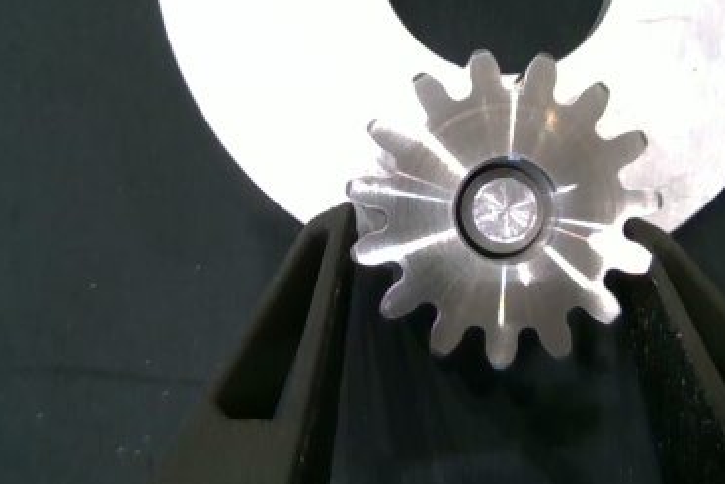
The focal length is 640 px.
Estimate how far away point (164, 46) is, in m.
0.13
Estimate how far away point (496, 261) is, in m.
0.10
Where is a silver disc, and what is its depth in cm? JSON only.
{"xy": [301, 56], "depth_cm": 13.2}
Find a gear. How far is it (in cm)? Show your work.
Location: (502, 200)
Edge pixels: (372, 127), (605, 272)
Span in pixels = sqrt((605 - 372)^2 + (272 - 127)^2) = 274 px
True span: about 4.4 cm
Distance from the camera = focal length * true span / span in pixels = 640 * 4.4 / 274 = 10.3 cm
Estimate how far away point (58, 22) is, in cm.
13.2
